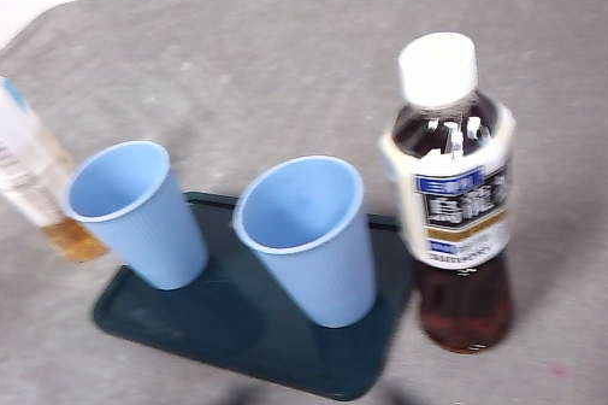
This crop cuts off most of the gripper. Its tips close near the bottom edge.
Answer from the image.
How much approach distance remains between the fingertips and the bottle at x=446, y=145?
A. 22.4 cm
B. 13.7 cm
B

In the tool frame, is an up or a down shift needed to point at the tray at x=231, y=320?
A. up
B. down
B

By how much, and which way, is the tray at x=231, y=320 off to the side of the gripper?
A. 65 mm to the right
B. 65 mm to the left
B

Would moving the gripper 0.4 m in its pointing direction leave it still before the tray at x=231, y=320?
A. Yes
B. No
B

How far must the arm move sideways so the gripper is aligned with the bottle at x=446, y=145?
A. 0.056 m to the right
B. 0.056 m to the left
A

